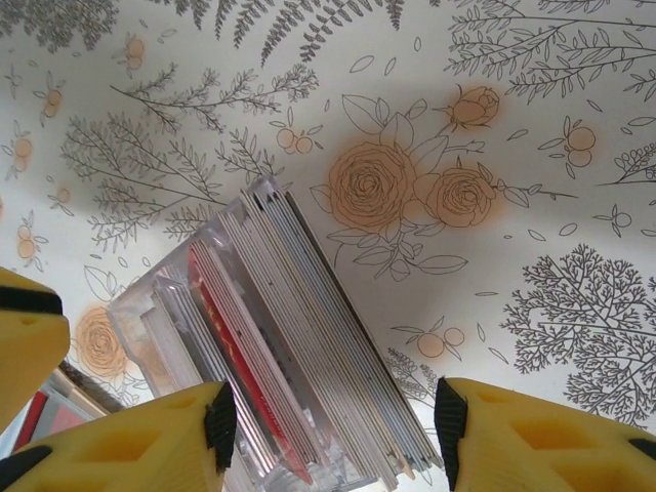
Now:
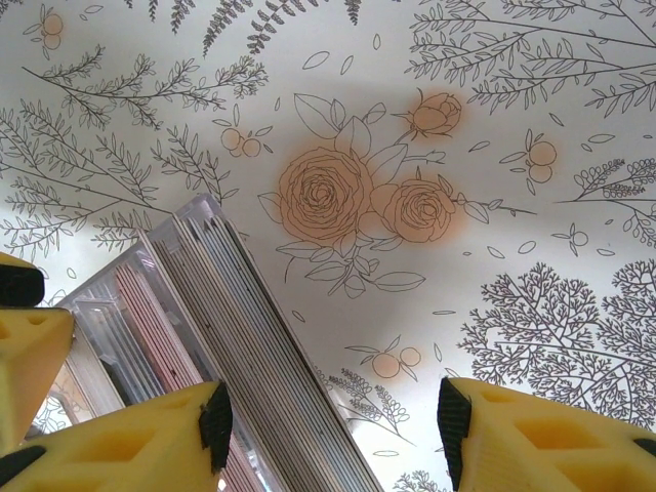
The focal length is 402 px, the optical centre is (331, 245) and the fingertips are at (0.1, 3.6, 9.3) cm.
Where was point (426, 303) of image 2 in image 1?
[469, 285]
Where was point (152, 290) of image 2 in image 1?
[221, 262]
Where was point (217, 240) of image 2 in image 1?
[279, 210]
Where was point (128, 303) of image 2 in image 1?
[202, 274]
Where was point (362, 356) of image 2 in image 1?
[407, 336]
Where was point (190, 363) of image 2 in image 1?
[253, 325]
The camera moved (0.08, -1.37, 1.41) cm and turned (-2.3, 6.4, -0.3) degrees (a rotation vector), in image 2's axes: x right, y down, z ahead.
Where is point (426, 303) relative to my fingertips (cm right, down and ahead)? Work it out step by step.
Match in image 1: (469, 285)
Lens distortion: small
Without the rotation = (469, 285) rotated by (2.3, -6.4, 0.3) degrees = (420, 268)
Shift in y = 268 − 303 = -35 px
Pixels from centre = 268 − 245 = 23 px
Depth = (focal length × move down − pixels from centre × move ahead) / shift = (402 × (-1.37) − 23 × 1.41) / (-35) = (-550.74 − 32.43) / (-35) = -583.17 / (-35) = 16.7 cm
Right of the camera = (x − centre x) × depth / focal length = (426 − 331) × 16.7 / 402 = 3.9 cm
Down from the camera = (y − centre y) × depth / focal length = (303 − 245) × 16.7 / 402 = 2.4 cm
Offset = (right, down, depth) − fingertips = (3.9, 2.4, 16.7) − (0.1, 3.6, 9.3) = (3.8, -1.2, 7.4) cm
Between the fingers? no
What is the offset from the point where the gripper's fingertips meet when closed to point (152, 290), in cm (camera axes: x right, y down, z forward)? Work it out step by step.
Match in image 1: (221, 262)
Lens distortion: small
Without the rotation = (221, 262) rotated by (2.3, -6.4, 0.3) degrees = (171, 245)
Shift in y = 245 − 290 = -45 px
Pixels from centre = 245 − 245 = 0 px
Depth = (focal length × move down − pixels from centre × move ahead) / shift = (402 × (-1.37) − 0 × 1.41) / (-45) = (-550.74 − 0) / (-45) = -550.74 / (-45) = 12.2 cm
Right of the camera = (x − centre x) × depth / focal length = (152 − 331) × 12.2 / 402 = -5.4 cm
Down from the camera = (y − centre y) × depth / focal length = (290 − 245) × 12.2 / 402 = 1.4 cm
Offset = (right, down, depth) − fingertips = (-5.4, 1.4, 12.2) − (0.1, 3.6, 9.3) = (-5.5, -2.2, 2.9) cm
Between the fingers? no
